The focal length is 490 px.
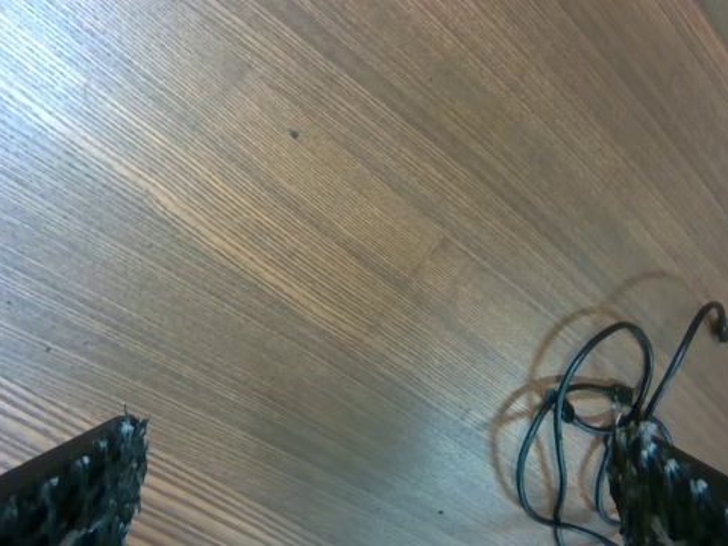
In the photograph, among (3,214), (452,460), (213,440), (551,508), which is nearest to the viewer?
(3,214)

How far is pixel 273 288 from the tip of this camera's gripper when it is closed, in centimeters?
22.8

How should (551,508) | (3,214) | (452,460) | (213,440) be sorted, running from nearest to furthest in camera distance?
(3,214), (213,440), (452,460), (551,508)

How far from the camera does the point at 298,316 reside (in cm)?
32.1

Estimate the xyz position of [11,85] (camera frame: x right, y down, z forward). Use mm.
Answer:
(-181, -96, 259)

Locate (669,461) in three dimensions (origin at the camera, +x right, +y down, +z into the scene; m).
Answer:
(0.050, 0.031, 0.077)

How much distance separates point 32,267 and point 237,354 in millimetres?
121

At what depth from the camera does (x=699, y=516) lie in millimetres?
69

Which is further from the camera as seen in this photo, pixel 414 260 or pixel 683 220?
pixel 683 220

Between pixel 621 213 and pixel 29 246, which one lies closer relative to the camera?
pixel 29 246

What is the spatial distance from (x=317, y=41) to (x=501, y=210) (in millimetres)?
169

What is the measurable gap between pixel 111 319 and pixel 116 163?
8.9cm

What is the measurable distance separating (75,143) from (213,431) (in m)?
0.186

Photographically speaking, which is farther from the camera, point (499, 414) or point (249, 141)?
point (499, 414)

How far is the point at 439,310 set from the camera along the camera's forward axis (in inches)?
13.83

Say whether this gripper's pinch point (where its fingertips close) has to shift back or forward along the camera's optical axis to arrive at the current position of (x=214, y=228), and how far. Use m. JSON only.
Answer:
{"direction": "forward", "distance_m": 0.203}

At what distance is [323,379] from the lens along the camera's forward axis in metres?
0.332

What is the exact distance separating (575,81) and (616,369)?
23.9 centimetres

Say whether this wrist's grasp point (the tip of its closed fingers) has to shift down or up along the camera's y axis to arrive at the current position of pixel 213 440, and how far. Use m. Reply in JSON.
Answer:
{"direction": "down", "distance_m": 0.073}

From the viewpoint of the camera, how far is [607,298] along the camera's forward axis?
39.8 centimetres

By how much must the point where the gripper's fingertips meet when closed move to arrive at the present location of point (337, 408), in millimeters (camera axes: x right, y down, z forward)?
(-21, 59, 243)

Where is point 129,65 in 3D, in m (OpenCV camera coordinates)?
(-0.128, -0.113, 0.273)

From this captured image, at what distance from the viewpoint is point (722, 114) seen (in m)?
0.408

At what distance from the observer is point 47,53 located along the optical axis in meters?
0.261

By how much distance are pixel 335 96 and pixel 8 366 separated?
0.243m

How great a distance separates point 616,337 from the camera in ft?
1.332

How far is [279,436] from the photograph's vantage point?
32.9 cm
